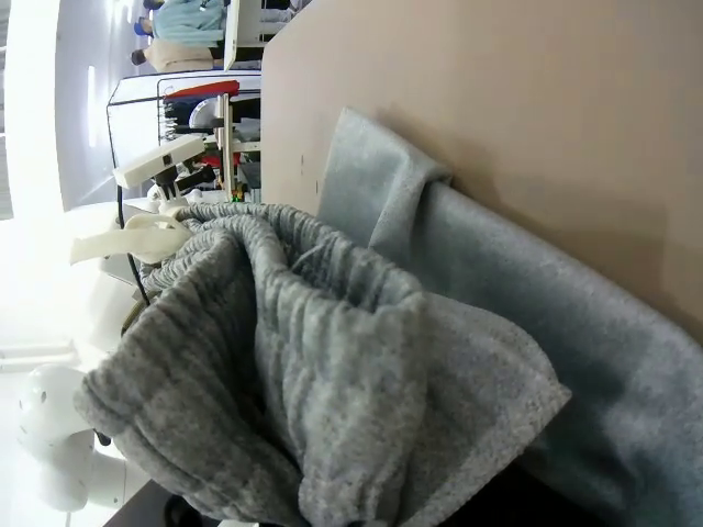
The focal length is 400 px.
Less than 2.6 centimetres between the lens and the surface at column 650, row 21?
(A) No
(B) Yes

A

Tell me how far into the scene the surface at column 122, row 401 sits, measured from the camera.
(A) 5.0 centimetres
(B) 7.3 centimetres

B

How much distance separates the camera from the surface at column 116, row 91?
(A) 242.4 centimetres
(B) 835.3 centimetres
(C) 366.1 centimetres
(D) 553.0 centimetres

C

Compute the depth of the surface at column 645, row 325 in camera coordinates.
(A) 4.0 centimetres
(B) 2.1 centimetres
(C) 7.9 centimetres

C

